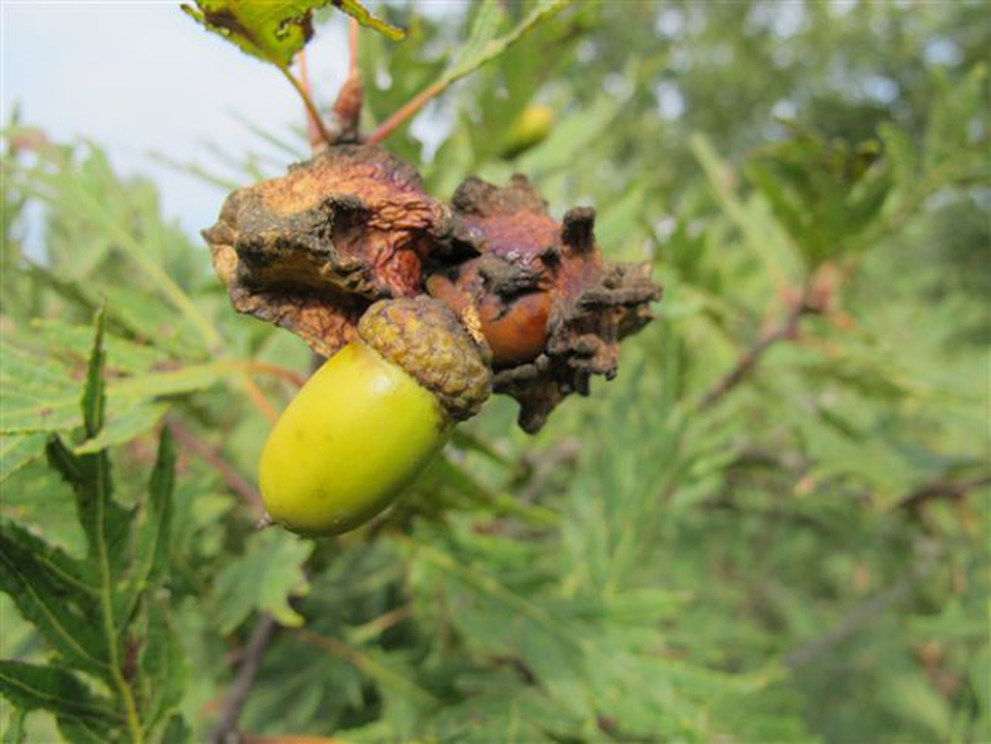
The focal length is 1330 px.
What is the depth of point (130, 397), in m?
0.156
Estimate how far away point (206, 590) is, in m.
0.189
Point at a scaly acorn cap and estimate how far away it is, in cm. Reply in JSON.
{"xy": [431, 351], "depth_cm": 13.1}
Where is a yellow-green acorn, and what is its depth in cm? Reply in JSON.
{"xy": [371, 416], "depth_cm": 13.0}
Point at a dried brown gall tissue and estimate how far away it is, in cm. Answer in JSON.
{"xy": [440, 256], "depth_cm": 14.3}
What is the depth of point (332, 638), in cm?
20.6
